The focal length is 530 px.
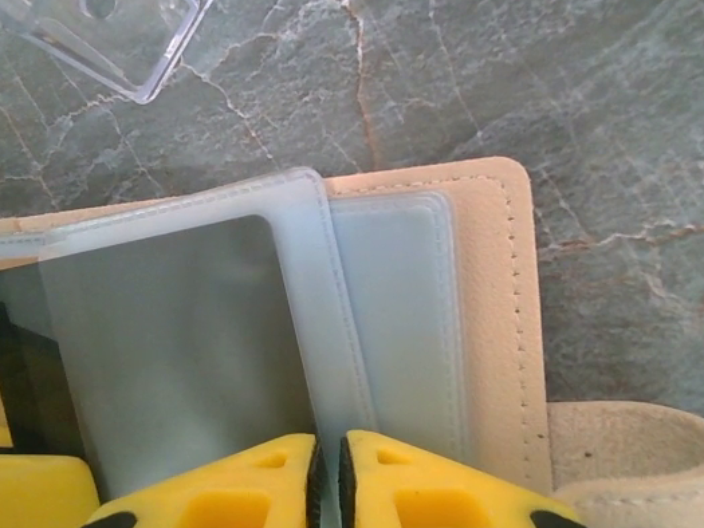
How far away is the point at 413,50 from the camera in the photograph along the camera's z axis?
8.6cm

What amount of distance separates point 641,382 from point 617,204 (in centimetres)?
2.9

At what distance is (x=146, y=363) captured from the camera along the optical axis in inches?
4.18

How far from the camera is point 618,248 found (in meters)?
0.083

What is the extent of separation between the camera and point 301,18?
9.0 cm

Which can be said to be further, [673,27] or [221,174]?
[221,174]

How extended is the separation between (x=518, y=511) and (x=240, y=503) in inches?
1.40

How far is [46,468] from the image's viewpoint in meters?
0.088

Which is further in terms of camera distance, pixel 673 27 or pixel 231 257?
pixel 231 257

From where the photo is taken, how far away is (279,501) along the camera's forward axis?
0.217 feet

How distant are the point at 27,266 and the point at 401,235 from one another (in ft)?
0.276

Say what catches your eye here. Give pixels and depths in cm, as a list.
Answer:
- dark grey card (12, 343): 11.5 cm
- card holder (495, 303): 8.7 cm

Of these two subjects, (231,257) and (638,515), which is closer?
(638,515)

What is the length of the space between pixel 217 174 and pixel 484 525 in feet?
0.236

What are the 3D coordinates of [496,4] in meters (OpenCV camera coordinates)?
(0.023, -0.041, 0.082)

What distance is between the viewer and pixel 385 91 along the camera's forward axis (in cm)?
8.8

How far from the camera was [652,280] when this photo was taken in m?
0.082

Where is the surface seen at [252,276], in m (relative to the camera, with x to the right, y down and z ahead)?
(-0.019, 0.002, 0.099)
